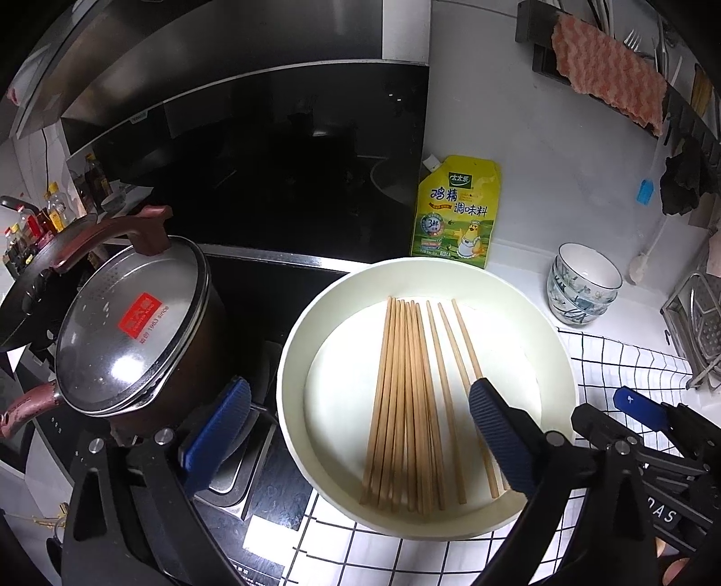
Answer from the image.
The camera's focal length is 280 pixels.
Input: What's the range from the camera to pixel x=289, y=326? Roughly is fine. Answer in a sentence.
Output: I'd say 35 cm.
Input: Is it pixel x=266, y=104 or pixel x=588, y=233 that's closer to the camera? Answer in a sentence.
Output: I'd say pixel x=266, y=104.
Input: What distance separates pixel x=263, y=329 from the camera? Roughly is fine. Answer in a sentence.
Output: That's 34 cm.
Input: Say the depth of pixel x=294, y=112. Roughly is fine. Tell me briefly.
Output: Estimated at 26 cm.
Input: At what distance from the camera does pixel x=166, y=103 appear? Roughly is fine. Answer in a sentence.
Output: The camera is 26 cm from pixel x=166, y=103.
